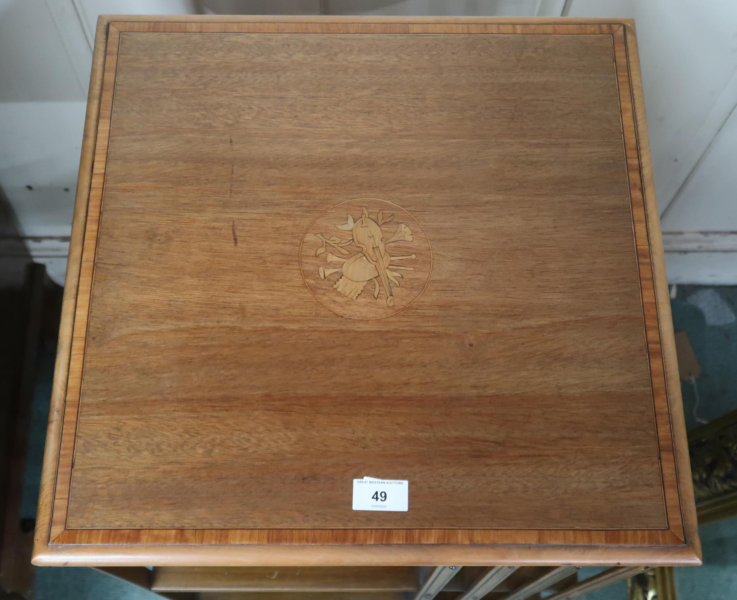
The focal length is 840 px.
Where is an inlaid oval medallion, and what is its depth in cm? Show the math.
Pixel: (365, 259)
Edges: (299, 256), (432, 260)
Size in pixels = √((432 - 299)² + (260 - 256)²) = 133 px
Physical size ≈ 10.0 cm
Depth = focal length × physical size / size in pixels = 840 × 10.0 / 133 = 63.2 cm
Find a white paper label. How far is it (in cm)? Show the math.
Pixel: (380, 494)
Edges: (353, 493), (408, 495)
Size in pixels = √((408 - 353)² + (495 - 493)²) = 55 px
Physical size ≈ 3.9 cm
Depth = focal length × physical size / size in pixels = 840 × 3.9 / 55 = 59.6 cm
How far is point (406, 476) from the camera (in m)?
0.593
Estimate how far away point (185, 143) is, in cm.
65.9
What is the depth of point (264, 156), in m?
0.658
